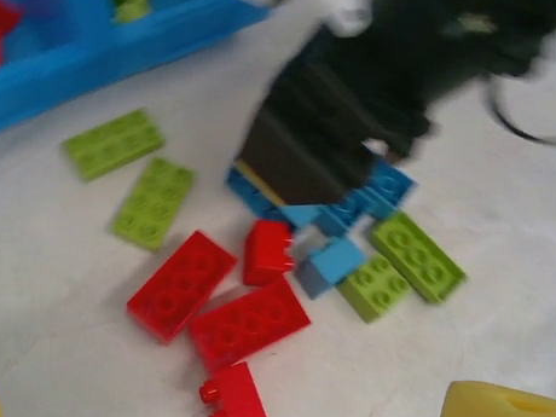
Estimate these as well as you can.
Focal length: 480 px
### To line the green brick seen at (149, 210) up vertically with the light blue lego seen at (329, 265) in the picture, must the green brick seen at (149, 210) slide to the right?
Yes

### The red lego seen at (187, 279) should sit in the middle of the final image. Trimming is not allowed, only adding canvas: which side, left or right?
Left

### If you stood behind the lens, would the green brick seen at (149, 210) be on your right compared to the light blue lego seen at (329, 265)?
No

